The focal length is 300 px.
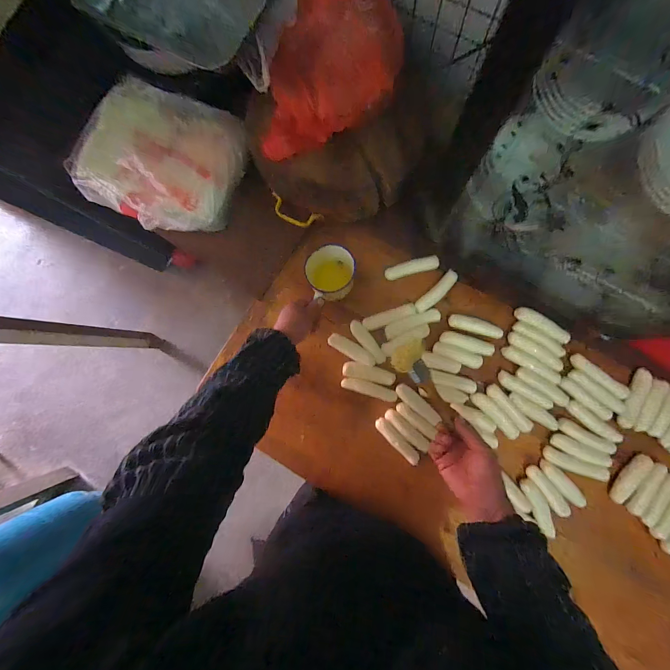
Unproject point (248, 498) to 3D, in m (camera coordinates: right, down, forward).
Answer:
(-0.371, 0.698, 1.276)

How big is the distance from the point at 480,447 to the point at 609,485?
1.193ft

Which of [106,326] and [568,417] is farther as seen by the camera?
[106,326]

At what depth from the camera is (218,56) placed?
20.83 inches

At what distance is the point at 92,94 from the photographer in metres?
0.622

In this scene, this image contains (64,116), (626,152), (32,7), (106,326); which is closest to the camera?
(626,152)

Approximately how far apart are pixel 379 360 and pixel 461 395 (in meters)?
0.178

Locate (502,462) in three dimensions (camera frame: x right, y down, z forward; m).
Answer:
(0.325, 0.248, 0.580)

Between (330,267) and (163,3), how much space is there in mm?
555

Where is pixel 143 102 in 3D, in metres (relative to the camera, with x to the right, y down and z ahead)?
(-0.413, -0.504, 0.647)

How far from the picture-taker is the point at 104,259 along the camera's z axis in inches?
59.47

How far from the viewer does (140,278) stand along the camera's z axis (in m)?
1.494

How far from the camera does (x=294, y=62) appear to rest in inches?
20.50

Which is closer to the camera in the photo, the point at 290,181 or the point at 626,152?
the point at 626,152

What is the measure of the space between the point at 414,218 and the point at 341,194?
6.23 inches

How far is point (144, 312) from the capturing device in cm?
161.9

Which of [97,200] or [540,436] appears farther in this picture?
[97,200]

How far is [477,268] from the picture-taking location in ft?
2.011

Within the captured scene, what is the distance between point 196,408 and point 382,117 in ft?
1.913

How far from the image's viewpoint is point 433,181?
1.935ft

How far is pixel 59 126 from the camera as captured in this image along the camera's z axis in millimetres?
637

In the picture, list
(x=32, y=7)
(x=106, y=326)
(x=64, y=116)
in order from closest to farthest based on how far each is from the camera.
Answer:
(x=32, y=7) → (x=64, y=116) → (x=106, y=326)

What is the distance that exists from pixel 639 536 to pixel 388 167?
2.775 ft
